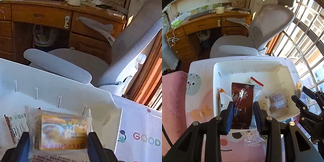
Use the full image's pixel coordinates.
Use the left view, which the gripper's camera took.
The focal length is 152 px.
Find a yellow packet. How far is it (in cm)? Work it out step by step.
Location: (62, 132)
Edges: (29, 131), (89, 132)
Size in the image = sqrt((89 - 29)^2 + (132 - 131)^2) = 60 px
True size ≈ 4.6 cm
Depth = focal length * true size / size in the image = 152 * 4.6 / 60 = 11.7 cm
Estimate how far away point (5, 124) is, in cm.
31.4
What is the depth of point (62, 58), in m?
0.882
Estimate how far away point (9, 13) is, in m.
1.021
